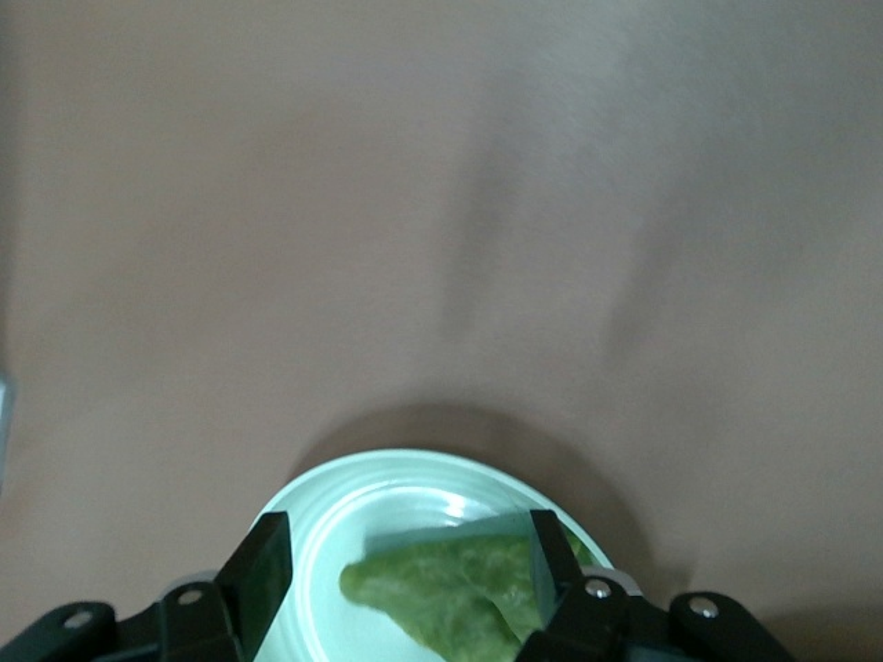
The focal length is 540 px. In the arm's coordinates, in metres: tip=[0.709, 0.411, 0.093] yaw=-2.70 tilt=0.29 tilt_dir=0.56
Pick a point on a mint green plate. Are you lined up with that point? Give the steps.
Mint green plate: at (356, 499)
Going straight down, the gripper lands at: (456, 459)
Offset right in the image ~ -0.048 m
Offset up in the image ~ -0.027 m
Image right, in the arm's axes = (cos(yaw), sin(yaw)) = (cos(-2.70), sin(-2.70)) = (-0.904, -0.427)
Image up, in the arm's axes = (-sin(yaw), cos(yaw)) = (0.427, -0.904)
Move = offset right * image right + offset up * image up = -0.048 * (-0.904, -0.427) + (-0.027) * (0.427, -0.904) = (0.032, 0.045) m
Goal = tip + move = (0.709, 0.411) + (0.032, 0.045) = (0.741, 0.456) m
Length of the move = sqrt(0.032**2 + 0.045**2) = 0.055 m
Lined up (within 0.02 m)? 0.055 >= 0.02, so no
